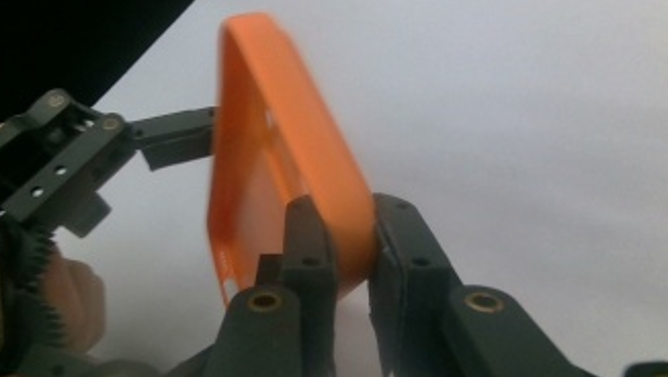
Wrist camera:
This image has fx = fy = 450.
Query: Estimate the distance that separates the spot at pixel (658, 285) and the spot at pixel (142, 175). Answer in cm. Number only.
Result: 33.4
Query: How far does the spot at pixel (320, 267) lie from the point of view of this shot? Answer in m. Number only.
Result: 0.075
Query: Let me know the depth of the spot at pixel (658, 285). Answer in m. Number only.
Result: 0.180
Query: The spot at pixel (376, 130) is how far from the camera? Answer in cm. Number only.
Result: 28.1
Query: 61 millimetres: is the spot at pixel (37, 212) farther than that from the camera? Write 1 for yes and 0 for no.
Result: 1
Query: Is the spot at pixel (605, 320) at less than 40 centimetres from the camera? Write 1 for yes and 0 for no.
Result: 1
